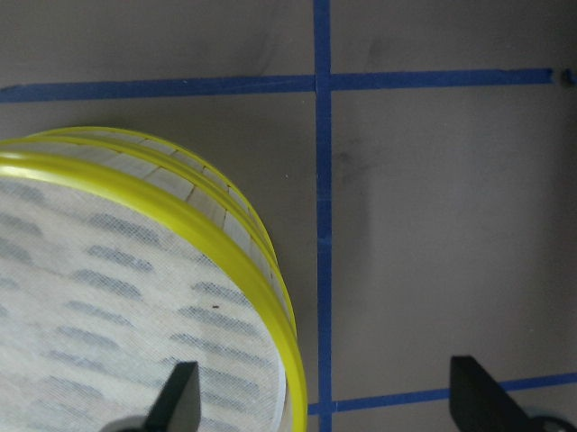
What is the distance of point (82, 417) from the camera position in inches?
7.99

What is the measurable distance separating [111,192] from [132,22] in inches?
5.57

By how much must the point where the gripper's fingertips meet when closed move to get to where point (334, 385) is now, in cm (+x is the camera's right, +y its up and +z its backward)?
(2.1, -7.2, -15.9)

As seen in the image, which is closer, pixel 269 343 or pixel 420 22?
pixel 269 343

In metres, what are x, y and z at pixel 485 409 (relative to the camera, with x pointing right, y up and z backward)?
(0.055, -0.056, -0.119)

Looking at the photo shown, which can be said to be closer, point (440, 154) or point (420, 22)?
point (420, 22)

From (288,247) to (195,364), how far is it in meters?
0.15

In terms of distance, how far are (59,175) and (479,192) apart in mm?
257

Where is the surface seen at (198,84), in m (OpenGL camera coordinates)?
(-0.057, 0.078, -0.251)

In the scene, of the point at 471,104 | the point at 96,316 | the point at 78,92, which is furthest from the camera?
the point at 471,104

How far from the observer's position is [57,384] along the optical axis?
7.76 inches

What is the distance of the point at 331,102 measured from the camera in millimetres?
263

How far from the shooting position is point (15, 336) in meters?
0.19

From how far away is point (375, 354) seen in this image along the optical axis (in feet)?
1.04

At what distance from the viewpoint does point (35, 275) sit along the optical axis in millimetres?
182

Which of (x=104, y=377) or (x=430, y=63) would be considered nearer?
(x=104, y=377)

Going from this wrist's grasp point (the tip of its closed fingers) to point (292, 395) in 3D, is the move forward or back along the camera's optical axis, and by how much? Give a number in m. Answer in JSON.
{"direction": "forward", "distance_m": 0.022}

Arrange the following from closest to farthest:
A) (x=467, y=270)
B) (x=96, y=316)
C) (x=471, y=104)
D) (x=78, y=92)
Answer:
(x=96, y=316) < (x=78, y=92) < (x=471, y=104) < (x=467, y=270)

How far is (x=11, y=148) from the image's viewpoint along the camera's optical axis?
14.7 cm

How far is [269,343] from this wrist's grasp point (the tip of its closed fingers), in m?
0.05

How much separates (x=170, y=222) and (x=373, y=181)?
0.17m

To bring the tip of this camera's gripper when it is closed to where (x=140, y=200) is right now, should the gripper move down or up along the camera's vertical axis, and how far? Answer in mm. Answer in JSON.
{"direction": "up", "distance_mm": 65}

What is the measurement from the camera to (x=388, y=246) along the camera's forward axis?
0.963ft

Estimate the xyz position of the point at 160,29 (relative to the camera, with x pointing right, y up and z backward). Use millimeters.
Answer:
(-77, 106, -240)

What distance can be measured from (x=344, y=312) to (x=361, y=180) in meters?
0.10

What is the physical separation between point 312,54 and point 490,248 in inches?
7.39

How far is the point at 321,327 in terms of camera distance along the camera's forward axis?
30.4 centimetres
